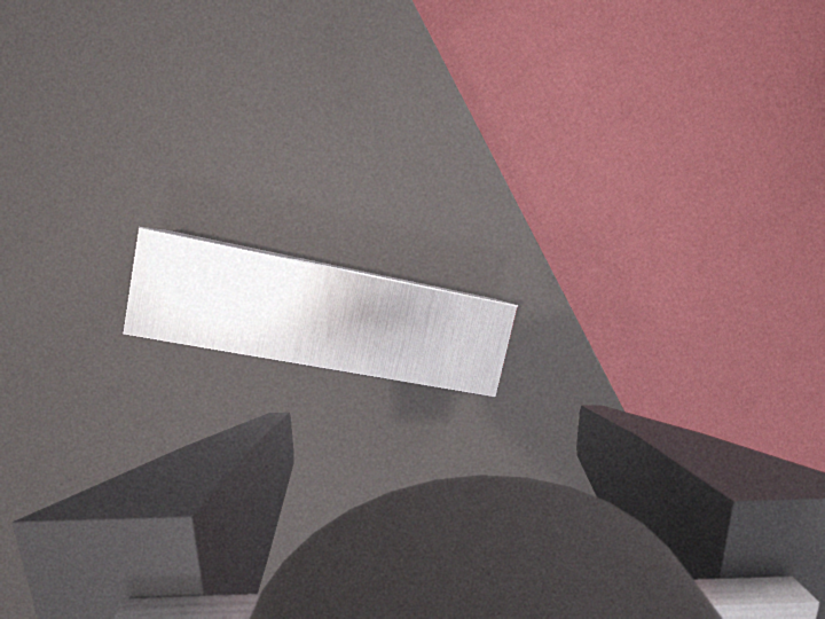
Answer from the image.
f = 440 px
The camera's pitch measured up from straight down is 11°.
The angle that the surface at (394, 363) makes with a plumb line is 90°.
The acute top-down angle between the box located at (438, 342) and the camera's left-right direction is 12°.
